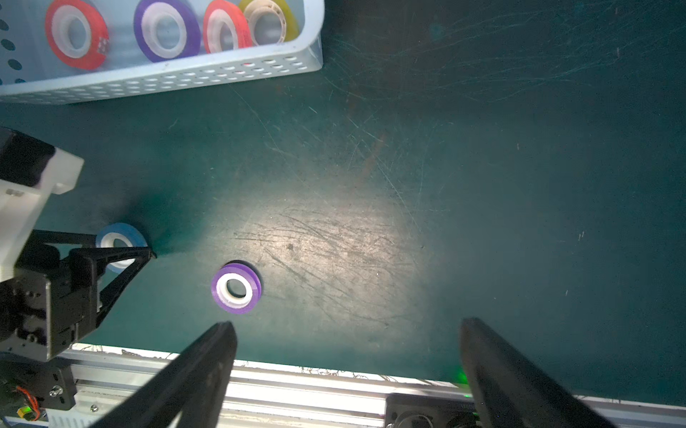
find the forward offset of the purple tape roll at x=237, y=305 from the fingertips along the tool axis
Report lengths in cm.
12.8 cm.
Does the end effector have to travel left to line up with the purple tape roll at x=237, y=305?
yes
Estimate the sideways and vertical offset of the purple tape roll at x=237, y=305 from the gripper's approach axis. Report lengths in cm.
11.7 cm to the left; 12.2 cm down.
